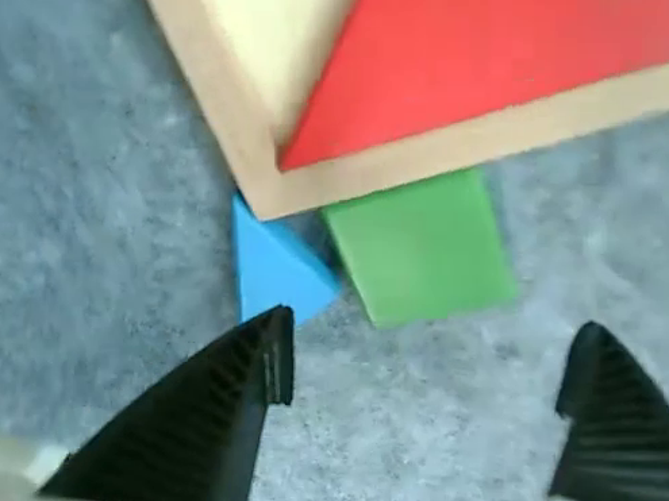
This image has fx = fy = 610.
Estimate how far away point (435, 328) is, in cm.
15.9
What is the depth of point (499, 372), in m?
0.163
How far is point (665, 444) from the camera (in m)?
0.086
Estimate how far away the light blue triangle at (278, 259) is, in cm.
14.9
